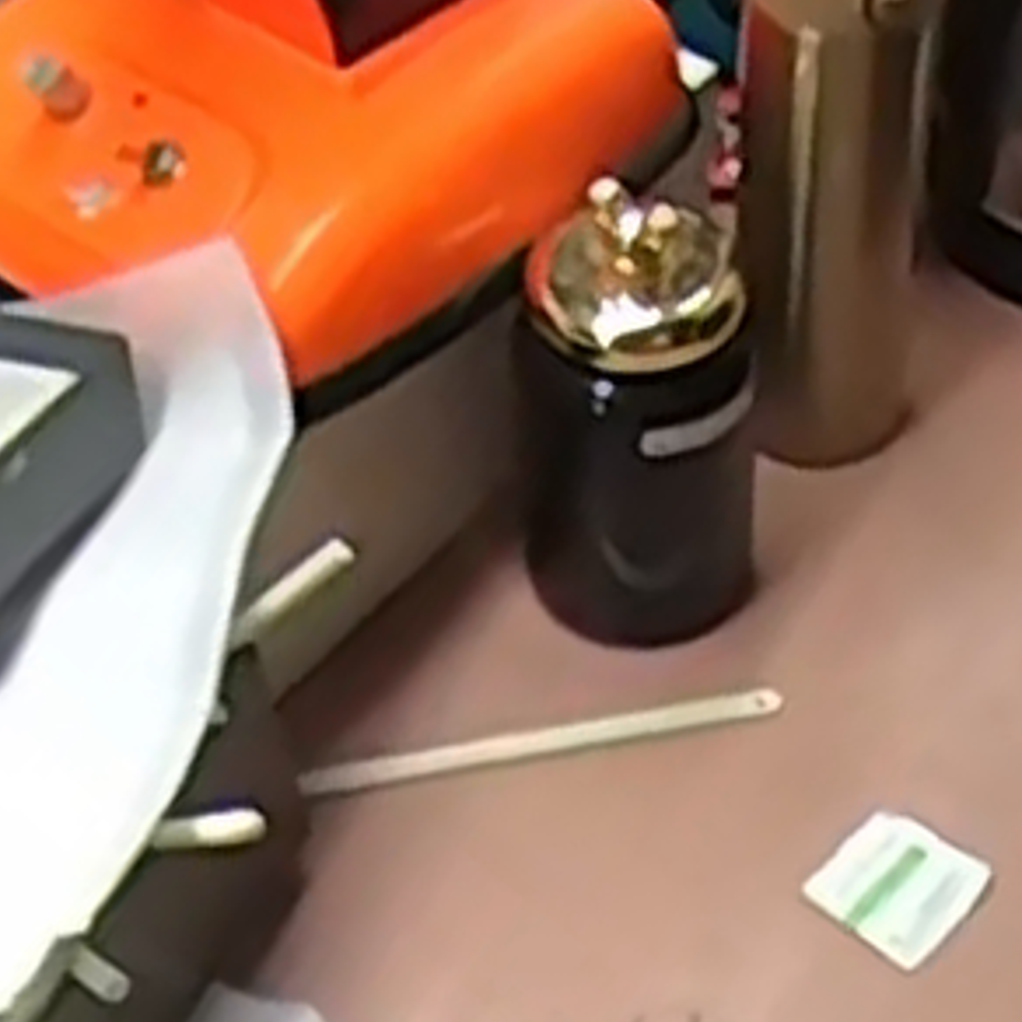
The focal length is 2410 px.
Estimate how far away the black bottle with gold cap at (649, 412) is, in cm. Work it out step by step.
Endpoints: (611, 178), (611, 647)
Physical size: about 15.1 cm
Size in pixels = 647 - 178 = 469 px
Distance = focal length * physical size / size in pixels = 2410 * 15.1 / 469 = 77.6 cm
